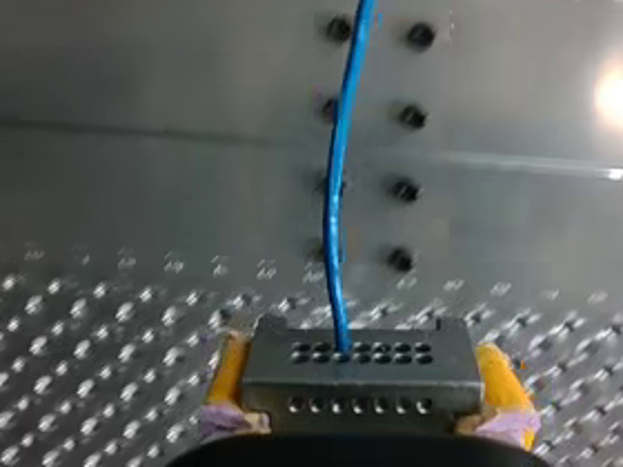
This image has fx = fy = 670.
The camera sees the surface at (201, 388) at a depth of 31 cm.
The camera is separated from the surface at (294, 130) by 27 cm.
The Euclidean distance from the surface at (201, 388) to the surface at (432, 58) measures 18 cm.
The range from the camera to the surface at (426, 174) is 27 cm.
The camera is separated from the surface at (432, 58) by 26 cm.
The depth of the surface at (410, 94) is 26 cm.
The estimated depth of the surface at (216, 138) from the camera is 27 cm.
